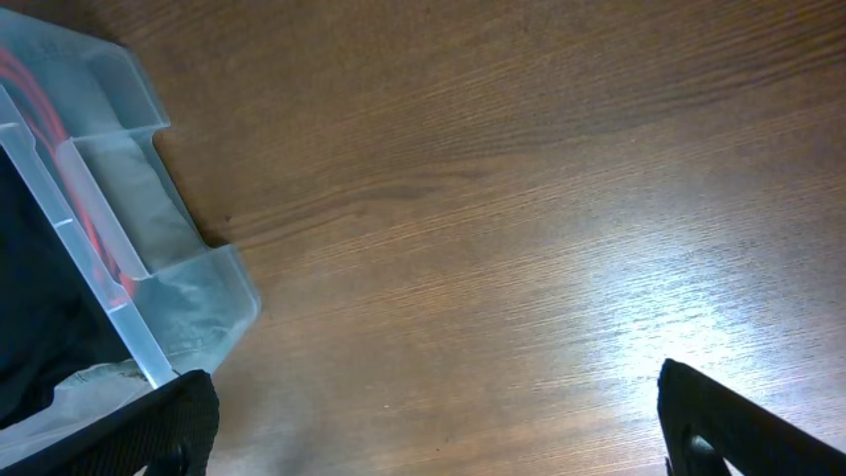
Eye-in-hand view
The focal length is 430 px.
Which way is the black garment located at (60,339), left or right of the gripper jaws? left
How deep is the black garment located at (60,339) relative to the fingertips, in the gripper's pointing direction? approx. 180 mm
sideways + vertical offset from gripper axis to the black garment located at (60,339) left: 266 mm; down: 128 mm
